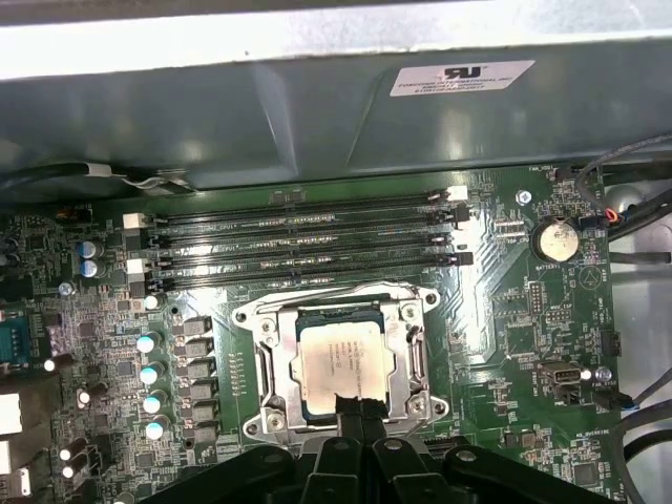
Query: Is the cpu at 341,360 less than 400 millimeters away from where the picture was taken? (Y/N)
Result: Y
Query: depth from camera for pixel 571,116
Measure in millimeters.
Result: Along the camera's viewing axis, pixel 571,116 is 138 millimeters out.
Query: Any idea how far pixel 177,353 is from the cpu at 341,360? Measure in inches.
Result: The actual distance between pixel 177,353 and the cpu at 341,360 is close to 3.2 inches.
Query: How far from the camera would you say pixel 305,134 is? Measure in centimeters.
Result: Measured from the camera, pixel 305,134 is 13.5 centimeters away.
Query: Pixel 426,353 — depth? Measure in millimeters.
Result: In camera coordinates, pixel 426,353 has a depth of 208 millimeters.
